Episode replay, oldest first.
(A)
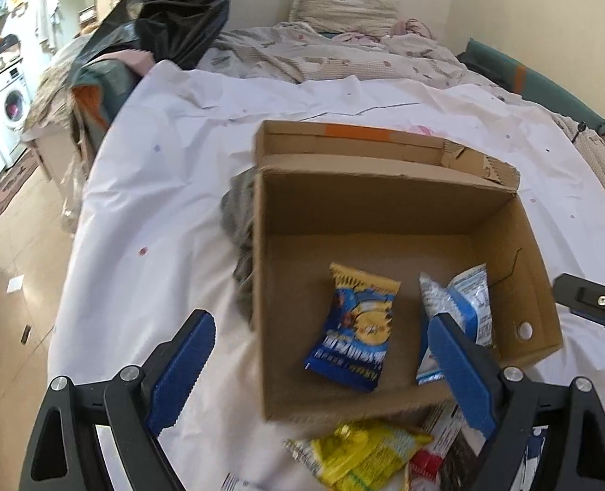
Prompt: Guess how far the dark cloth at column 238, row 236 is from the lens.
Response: 319 mm

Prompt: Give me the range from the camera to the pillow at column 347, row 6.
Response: 1014 mm

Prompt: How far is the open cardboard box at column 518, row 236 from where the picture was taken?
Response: 246 mm

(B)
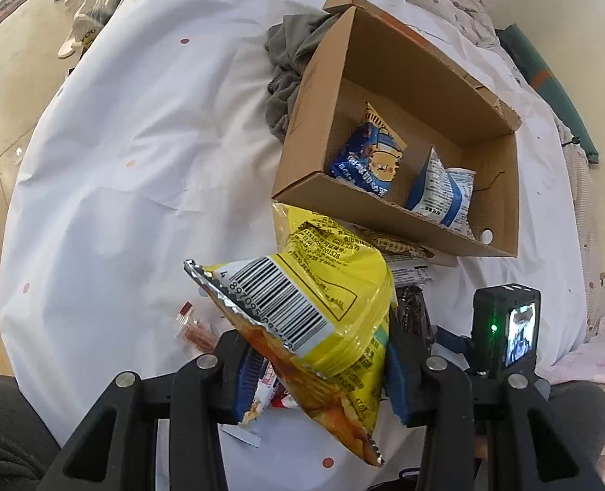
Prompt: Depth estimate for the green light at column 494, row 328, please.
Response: 142 mm

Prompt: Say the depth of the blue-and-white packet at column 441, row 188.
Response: 282 mm

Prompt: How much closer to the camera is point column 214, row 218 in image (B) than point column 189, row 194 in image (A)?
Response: 151 mm

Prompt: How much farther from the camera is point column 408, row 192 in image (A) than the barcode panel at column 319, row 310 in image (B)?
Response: 164 mm

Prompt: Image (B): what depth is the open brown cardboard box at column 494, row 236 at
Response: 303 mm

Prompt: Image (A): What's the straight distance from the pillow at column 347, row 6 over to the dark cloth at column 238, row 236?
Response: 1380 mm

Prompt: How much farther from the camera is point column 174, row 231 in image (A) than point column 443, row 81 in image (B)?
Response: 79 mm

